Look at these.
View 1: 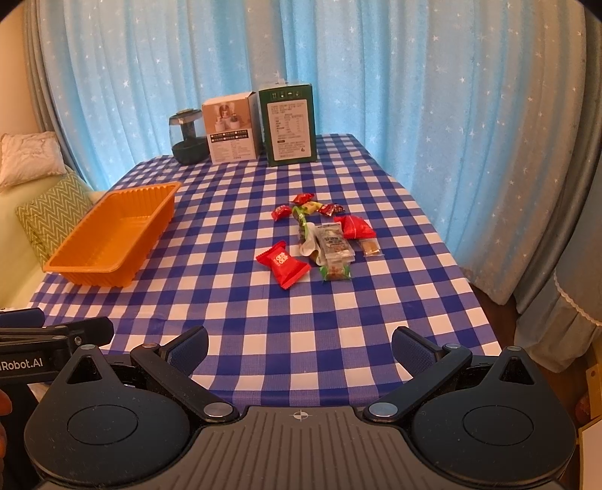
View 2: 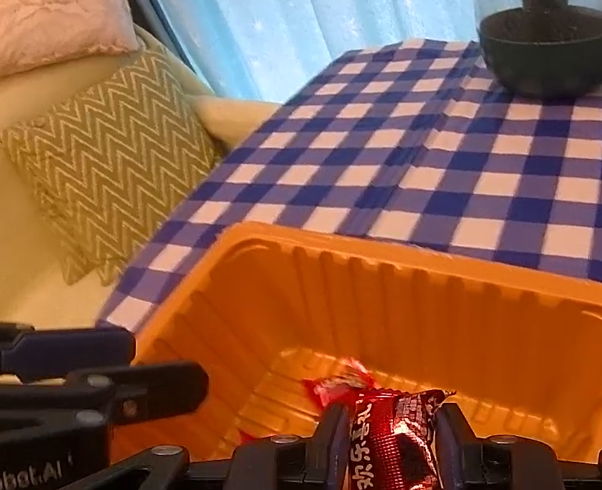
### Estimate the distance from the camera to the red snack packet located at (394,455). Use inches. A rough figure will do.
Around 5 inches

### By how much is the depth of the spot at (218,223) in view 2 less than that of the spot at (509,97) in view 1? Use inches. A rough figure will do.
10 inches

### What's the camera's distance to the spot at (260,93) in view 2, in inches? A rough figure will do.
Around 49 inches

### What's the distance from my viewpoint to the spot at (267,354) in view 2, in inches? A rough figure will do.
Around 11 inches

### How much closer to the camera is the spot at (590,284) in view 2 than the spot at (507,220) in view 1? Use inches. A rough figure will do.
31 inches

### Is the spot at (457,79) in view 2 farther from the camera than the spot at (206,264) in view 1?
Yes

